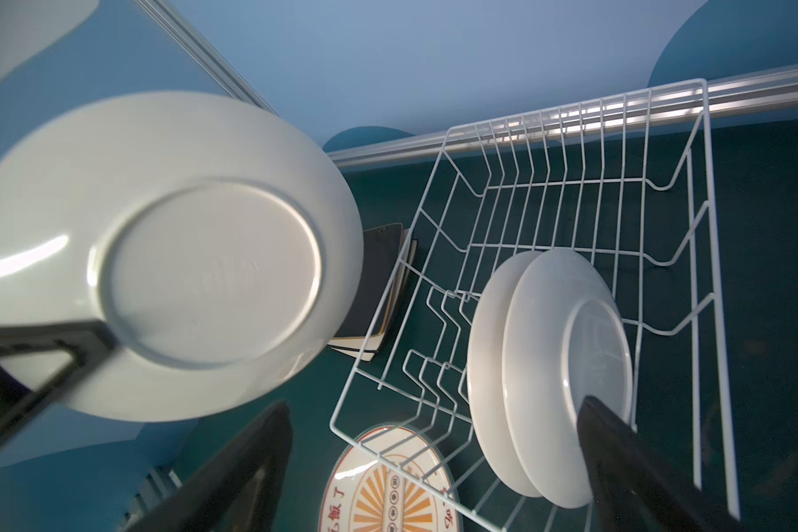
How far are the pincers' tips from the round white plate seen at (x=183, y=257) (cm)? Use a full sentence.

Measured at the fingertips, my distance to the round white plate is 17.0 cm.

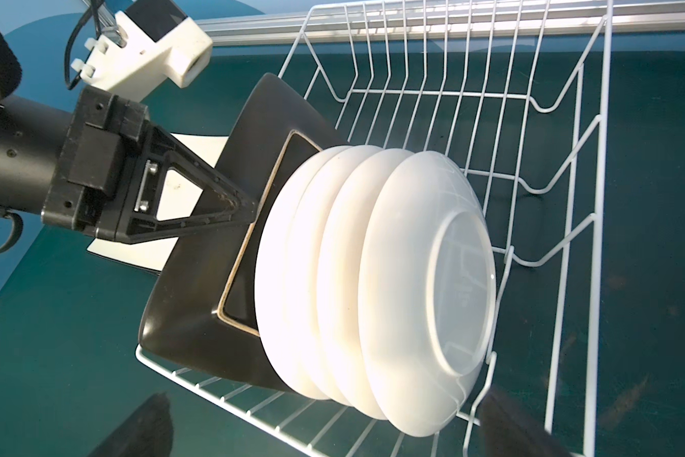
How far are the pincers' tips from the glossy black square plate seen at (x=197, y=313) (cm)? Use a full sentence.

Measured at the fingertips, my distance to the glossy black square plate is 14.5 cm.

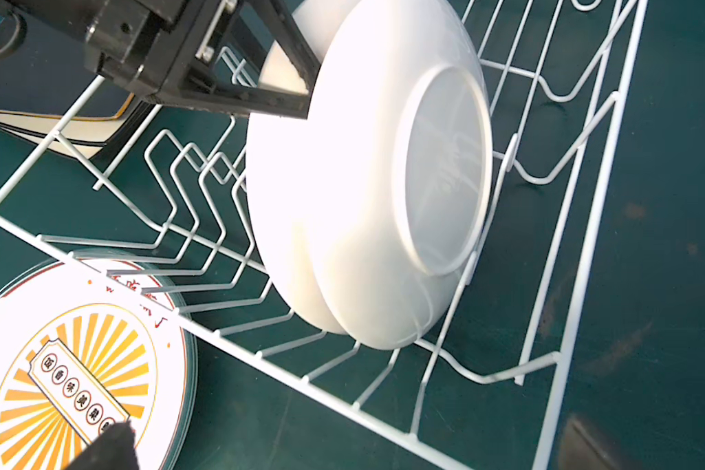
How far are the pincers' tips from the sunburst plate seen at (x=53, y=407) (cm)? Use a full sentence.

Measured at the fingertips, my distance to the sunburst plate seen at (x=53, y=407) is 31.5 cm.

